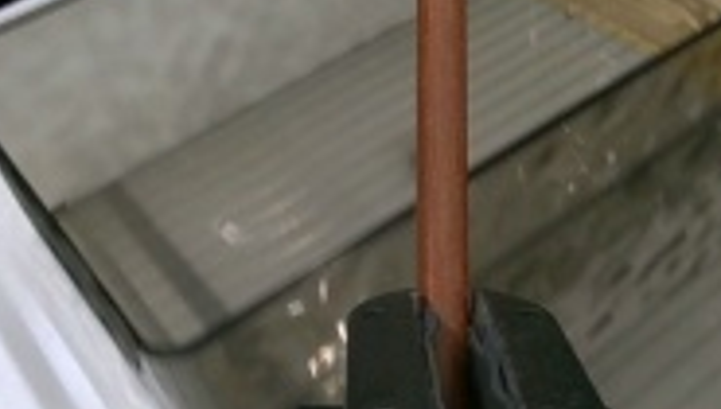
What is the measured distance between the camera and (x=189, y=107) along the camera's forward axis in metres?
0.34

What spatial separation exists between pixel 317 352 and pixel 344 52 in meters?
0.19

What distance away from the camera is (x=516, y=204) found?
0.744 feet

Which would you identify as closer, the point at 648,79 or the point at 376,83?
the point at 648,79

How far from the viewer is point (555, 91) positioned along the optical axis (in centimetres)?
34.4

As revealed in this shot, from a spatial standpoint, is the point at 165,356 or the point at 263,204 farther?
the point at 263,204

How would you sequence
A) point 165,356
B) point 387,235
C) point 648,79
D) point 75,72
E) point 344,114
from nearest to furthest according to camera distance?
point 165,356 < point 387,235 < point 648,79 < point 75,72 < point 344,114

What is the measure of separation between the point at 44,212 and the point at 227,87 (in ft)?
0.46

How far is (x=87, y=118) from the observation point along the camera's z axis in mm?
314

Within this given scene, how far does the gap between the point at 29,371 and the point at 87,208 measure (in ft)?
0.24

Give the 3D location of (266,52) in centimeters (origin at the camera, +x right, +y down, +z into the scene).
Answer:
(-3.7, -6.0, 34.8)

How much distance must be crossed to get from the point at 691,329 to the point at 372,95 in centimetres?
15.8

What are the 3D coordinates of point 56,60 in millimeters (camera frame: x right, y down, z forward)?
(-104, -49, 296)

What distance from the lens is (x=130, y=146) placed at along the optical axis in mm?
332

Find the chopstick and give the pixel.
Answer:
(438, 64)

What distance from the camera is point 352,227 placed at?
302 millimetres

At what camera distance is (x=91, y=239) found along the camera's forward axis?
1.032 feet

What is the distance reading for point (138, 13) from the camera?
30.5 cm
